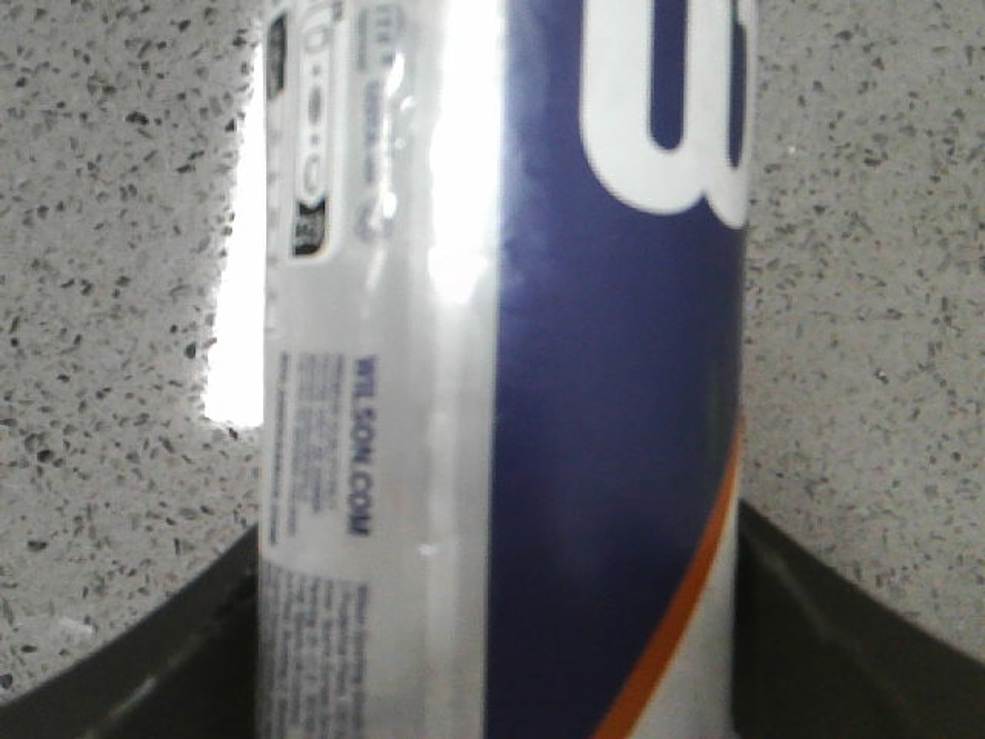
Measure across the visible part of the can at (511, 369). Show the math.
Physical span ≈ 5.3 cm
Endpoints: (267, 367), (738, 371)
Apparent span = √((738 - 267)² + (371 - 367)²) = 471 px
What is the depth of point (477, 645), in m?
0.073
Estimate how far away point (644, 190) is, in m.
0.079
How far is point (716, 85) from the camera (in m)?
0.082
